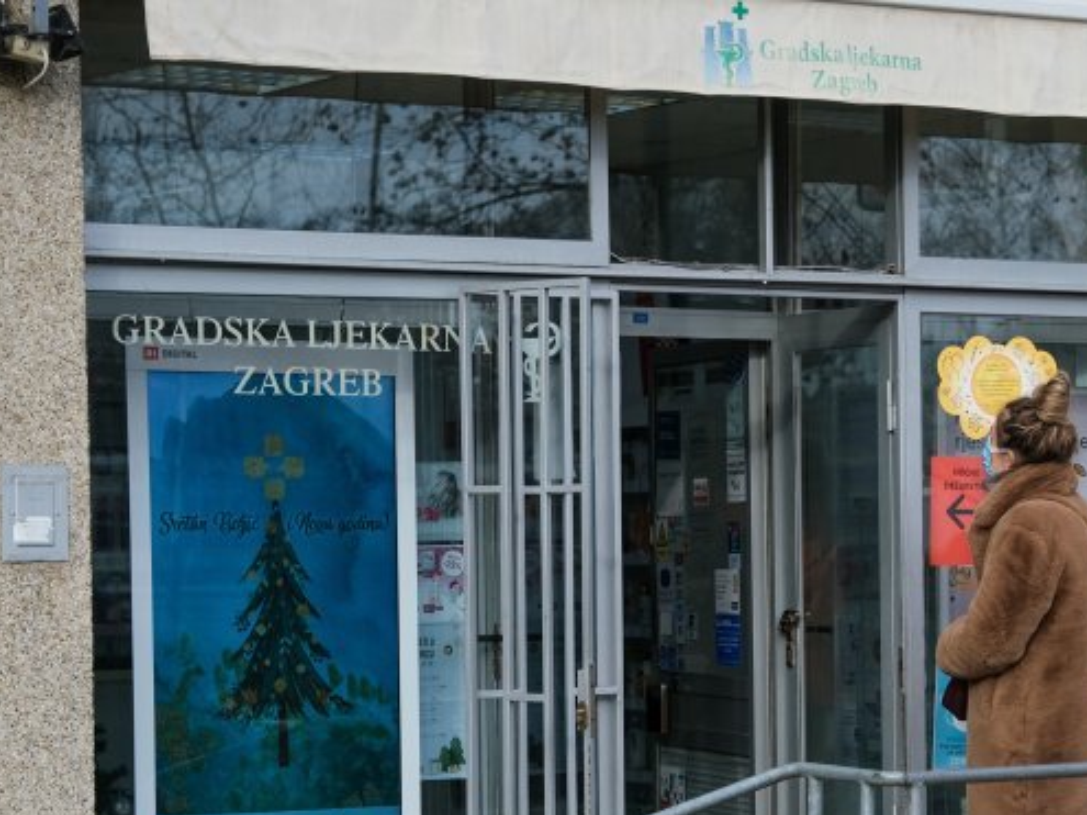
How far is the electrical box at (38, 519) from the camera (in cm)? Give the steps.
Endpoints: (34, 465), (34, 562)
True size ≈ 23.4 cm
Size in pixels = 562 − 465 = 97 px
Focal length ≈ 2720 px
Distance from the camera = focal length × true size / size in pixels = 2720 × 23.4 / 97 = 656.2 cm
